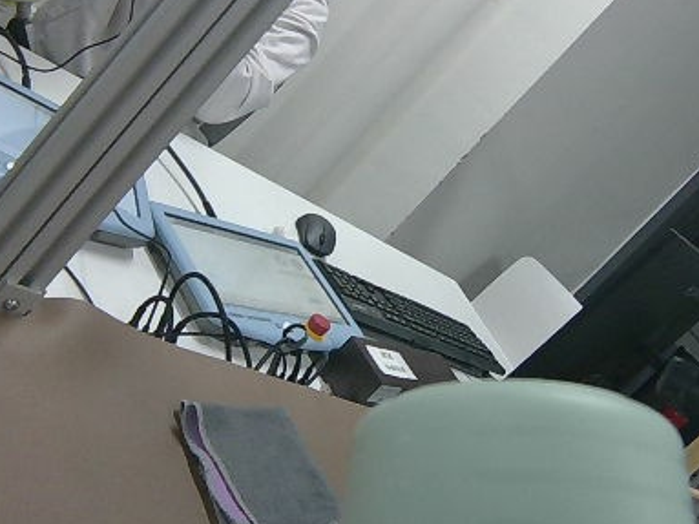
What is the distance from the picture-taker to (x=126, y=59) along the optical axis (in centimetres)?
53.3

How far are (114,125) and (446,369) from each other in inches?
31.51

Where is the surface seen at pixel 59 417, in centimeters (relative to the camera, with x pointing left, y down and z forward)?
(18.6, 9.9, 58.2)

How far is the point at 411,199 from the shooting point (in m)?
2.550

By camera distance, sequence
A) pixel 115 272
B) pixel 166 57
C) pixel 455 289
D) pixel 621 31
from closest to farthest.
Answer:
1. pixel 166 57
2. pixel 115 272
3. pixel 455 289
4. pixel 621 31

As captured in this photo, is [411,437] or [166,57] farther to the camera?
[166,57]

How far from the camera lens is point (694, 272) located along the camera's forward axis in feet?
3.628

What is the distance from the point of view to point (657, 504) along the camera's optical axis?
11.4 cm

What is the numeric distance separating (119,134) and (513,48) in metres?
2.076

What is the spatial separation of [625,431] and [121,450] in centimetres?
52.7

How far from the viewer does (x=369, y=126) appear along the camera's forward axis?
2.744 metres

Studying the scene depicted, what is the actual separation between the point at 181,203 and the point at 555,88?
5.044ft

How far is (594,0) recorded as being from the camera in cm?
232.2

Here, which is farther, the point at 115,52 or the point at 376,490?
the point at 115,52

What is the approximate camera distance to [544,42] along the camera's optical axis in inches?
94.35

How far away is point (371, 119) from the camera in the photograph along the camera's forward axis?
9.003 ft

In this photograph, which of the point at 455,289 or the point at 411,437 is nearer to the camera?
the point at 411,437

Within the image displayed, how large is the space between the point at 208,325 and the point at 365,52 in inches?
76.01

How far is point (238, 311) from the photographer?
1.021 meters

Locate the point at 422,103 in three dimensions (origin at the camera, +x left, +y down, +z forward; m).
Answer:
(-0.227, -0.497, 2.626)

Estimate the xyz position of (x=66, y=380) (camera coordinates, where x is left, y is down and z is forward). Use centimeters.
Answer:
(19.1, 8.0, 61.2)

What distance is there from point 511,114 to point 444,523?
2411 mm

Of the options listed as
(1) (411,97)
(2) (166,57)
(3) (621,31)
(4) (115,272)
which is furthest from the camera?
(1) (411,97)
